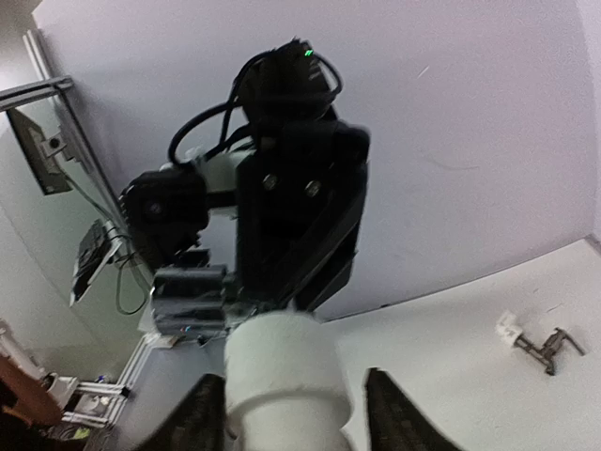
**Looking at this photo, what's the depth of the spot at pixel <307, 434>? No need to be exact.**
67 mm

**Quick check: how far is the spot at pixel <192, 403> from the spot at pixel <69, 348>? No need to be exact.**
2318 mm

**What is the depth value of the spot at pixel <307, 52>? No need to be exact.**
205 mm

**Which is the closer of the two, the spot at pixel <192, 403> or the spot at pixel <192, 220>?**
The spot at pixel <192, 403>

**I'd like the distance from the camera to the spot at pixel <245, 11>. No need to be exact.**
461 mm

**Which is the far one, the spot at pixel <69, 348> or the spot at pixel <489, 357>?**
The spot at pixel <69, 348>

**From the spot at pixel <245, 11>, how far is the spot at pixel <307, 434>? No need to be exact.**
576 mm

